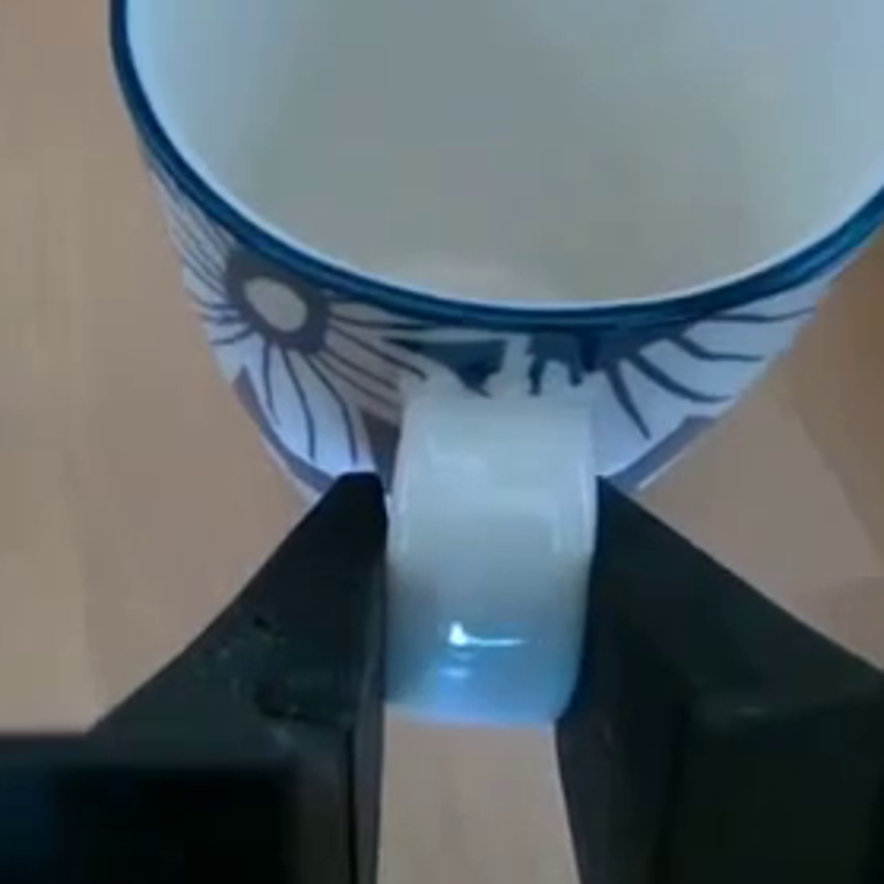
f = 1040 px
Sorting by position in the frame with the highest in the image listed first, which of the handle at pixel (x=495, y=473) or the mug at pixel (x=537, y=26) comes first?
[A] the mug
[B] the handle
[A] the mug
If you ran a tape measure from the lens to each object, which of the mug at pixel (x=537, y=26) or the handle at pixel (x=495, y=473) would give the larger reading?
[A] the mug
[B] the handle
[A] the mug
